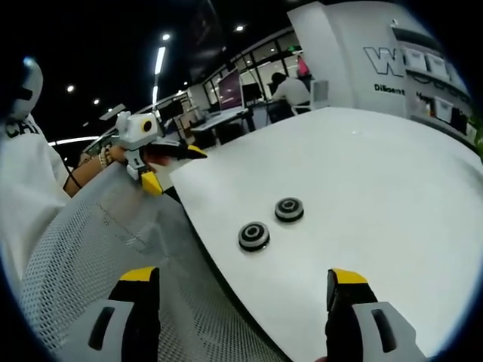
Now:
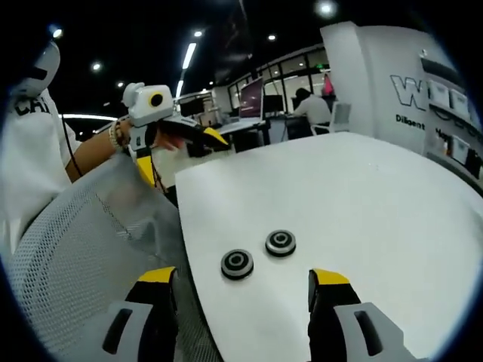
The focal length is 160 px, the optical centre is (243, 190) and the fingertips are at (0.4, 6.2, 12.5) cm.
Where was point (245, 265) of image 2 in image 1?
[262, 235]
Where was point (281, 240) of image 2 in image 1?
[289, 206]
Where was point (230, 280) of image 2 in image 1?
[249, 252]
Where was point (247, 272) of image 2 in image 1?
[264, 241]
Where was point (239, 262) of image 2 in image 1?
[255, 232]
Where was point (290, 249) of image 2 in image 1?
[299, 213]
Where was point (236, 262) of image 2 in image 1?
[253, 233]
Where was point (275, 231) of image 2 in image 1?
[283, 200]
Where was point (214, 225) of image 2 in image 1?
[221, 207]
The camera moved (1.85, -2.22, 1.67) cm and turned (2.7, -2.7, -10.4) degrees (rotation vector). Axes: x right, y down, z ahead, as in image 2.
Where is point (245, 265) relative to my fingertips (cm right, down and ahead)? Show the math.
Match in image 1: (262, 235)
Lens distortion: too large to triangulate
Depth ≈ 18.3 cm
Right of the camera ≈ 0.2 cm
Down from the camera ≈ 9.4 cm
From the fingertips = (right, down, depth) − fingertips = (0.2, 9.4, 18.3) − (0.4, 6.2, 12.5) = (-0.2, 3.2, 5.8) cm
Would the fingertips close on that exact spot? no
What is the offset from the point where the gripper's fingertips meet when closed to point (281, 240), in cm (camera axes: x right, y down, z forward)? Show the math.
Match in image 1: (289, 206)
Lens distortion: too large to triangulate
Depth ≈ 21.0 cm
Right of the camera ≈ 5.2 cm
Down from the camera ≈ 7.1 cm
From the fingertips = (right, down, depth) − fingertips = (5.2, 7.1, 21.0) − (0.4, 6.2, 12.5) = (4.8, 0.9, 8.5) cm
Would the fingertips close on that exact spot? no
